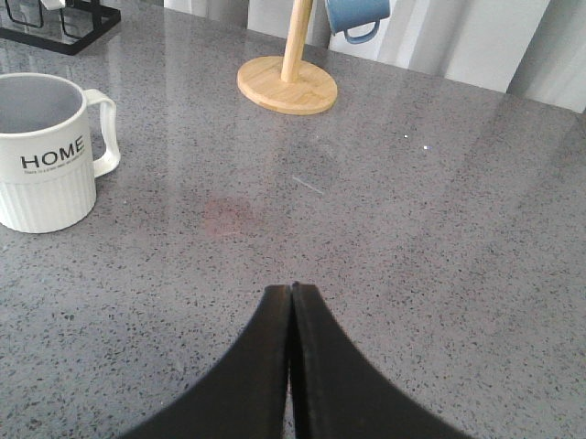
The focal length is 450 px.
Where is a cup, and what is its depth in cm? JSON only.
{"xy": [49, 171], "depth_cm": 31.7}
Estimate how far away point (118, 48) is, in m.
0.586
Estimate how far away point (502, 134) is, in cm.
59.7
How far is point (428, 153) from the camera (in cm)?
53.6
